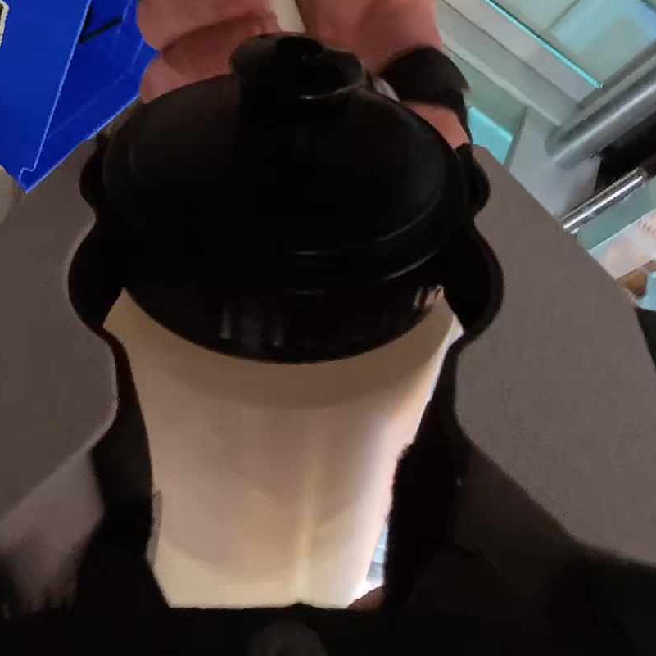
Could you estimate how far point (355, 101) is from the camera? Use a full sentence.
Point (355, 101) appears at a camera distance of 11.5 cm.
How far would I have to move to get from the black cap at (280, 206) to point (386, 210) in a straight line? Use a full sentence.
From the black cap at (280, 206) to point (386, 210) it is 1.7 cm.
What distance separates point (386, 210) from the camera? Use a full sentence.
The estimated depth of point (386, 210) from the camera is 10.3 cm.
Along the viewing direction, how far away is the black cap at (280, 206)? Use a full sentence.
The black cap at (280, 206) appears at a camera distance of 10.0 cm.
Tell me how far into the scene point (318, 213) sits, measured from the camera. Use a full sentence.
Along the camera's viewing axis, point (318, 213) is 10.0 cm out.
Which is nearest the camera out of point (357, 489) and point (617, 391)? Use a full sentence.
Comparing point (357, 489) and point (617, 391), the smaller distance from the camera belongs to point (617, 391).
